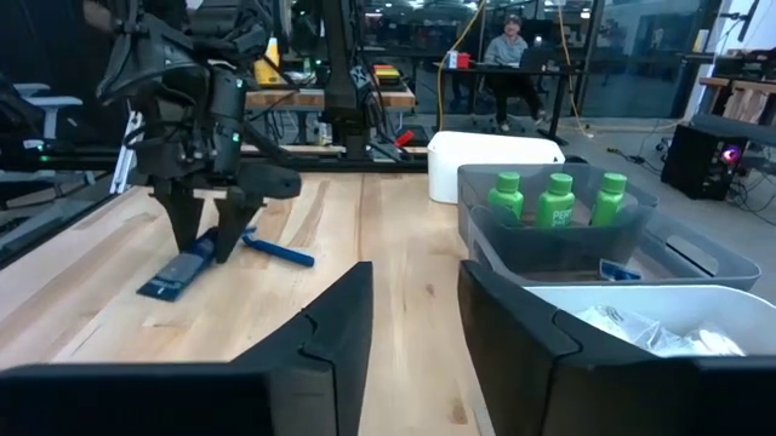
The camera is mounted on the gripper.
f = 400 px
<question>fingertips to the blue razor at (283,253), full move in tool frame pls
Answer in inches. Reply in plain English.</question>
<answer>The fingertips will meet the blue razor at (283,253) after a gripper-frame move of 5.0 inches to the left, 5.5 inches down and 12.0 inches forward.</answer>
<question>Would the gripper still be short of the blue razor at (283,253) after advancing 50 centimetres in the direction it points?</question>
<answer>No</answer>
